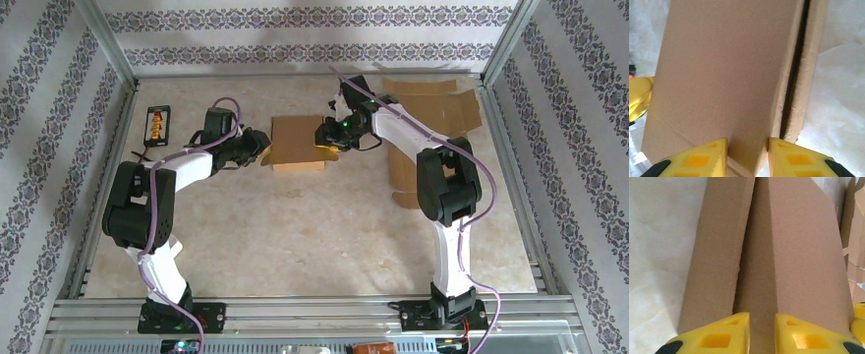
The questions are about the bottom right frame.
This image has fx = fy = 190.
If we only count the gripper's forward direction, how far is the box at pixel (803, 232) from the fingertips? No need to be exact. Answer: 6 cm
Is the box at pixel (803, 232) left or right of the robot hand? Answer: right
